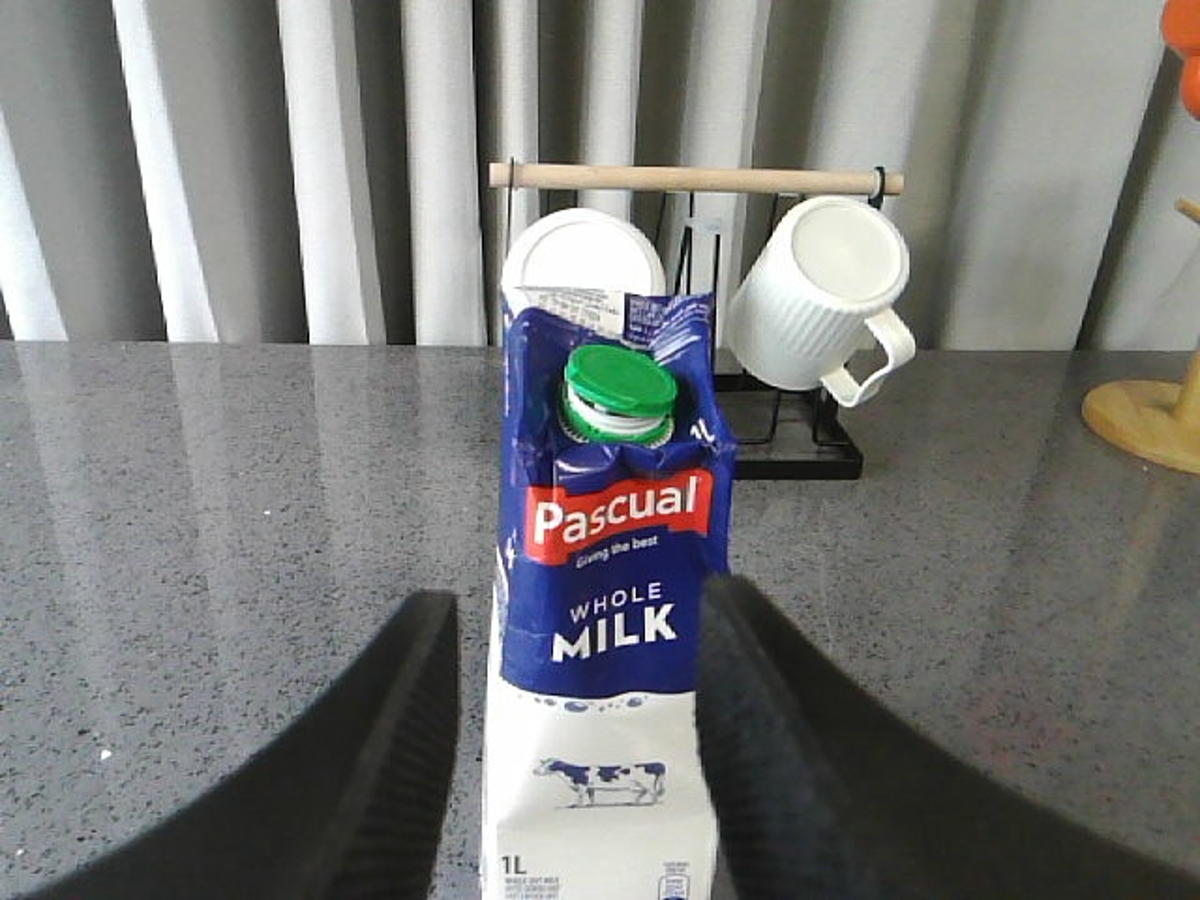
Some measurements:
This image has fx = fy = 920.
Q1. Find the depth of the cup.
A1. That's 49.1 cm.

Q2. the cup, width
A2. It's about 10.0 cm across.

